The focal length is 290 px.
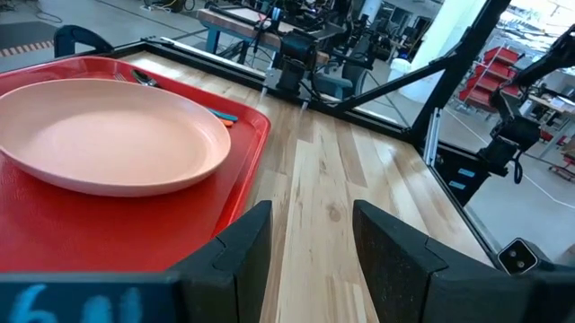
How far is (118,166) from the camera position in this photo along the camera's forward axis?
0.330 metres

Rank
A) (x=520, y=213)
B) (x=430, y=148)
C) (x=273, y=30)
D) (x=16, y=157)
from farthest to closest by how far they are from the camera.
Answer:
1. (x=520, y=213)
2. (x=273, y=30)
3. (x=430, y=148)
4. (x=16, y=157)

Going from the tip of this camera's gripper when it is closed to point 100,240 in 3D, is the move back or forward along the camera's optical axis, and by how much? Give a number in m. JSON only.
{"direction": "forward", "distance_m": 0.142}

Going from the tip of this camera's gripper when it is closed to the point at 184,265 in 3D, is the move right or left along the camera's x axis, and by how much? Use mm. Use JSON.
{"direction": "left", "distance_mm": 32}

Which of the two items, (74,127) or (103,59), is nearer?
(74,127)

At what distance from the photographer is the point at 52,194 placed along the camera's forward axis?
10.79 inches

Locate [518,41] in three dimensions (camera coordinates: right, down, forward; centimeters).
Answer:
(378.8, -202.6, 475.1)

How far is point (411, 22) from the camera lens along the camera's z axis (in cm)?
464.3

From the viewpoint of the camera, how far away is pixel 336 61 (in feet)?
6.527

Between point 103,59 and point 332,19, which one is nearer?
point 103,59

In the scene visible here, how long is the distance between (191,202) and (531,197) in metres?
4.024

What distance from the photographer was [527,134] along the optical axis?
71.4cm

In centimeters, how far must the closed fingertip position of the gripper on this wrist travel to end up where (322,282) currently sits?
21.3

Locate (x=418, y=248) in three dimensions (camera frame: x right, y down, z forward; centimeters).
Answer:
(3.1, 2.0, 6.9)

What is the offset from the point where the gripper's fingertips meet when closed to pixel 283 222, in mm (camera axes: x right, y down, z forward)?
(-18, 51, 244)

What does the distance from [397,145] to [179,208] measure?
0.581 metres

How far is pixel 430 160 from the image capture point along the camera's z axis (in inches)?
27.32

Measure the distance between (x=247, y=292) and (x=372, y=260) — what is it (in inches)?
1.57

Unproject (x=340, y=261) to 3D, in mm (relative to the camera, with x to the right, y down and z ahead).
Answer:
(58, 110, 329)

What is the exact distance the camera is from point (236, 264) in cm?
6.1

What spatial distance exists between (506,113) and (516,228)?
7.416 ft

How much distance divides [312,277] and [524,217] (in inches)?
127.79

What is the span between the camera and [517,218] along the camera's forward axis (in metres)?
2.617

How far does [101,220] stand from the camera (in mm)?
269

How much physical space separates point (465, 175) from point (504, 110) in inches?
7.51

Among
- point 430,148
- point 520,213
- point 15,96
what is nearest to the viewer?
point 15,96

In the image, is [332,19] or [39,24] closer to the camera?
[332,19]
